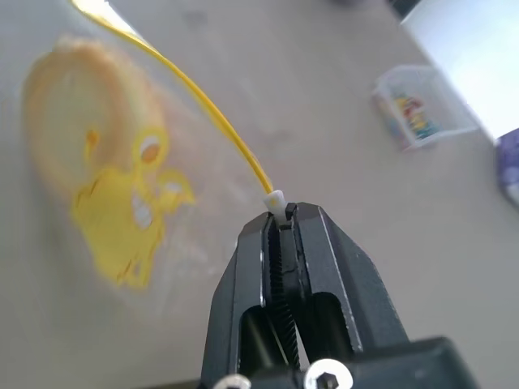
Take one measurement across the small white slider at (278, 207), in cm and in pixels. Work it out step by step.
Actual size ≈ 1.0 cm
Edges: (270, 192), (286, 223)
Size in the image = √((286 - 270)² + (223 - 192)²) = 35 px
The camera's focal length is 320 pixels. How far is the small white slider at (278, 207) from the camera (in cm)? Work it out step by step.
Depth = focal length · actual size / size in the image = 320 · 1.0 / 35 = 9.1 cm
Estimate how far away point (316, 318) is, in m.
0.06
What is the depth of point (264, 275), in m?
0.07
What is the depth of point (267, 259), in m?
0.07
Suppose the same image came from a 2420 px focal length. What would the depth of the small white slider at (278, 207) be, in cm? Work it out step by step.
Depth = focal length · actual size / size in the image = 2420 · 1.0 / 35 = 69.1 cm
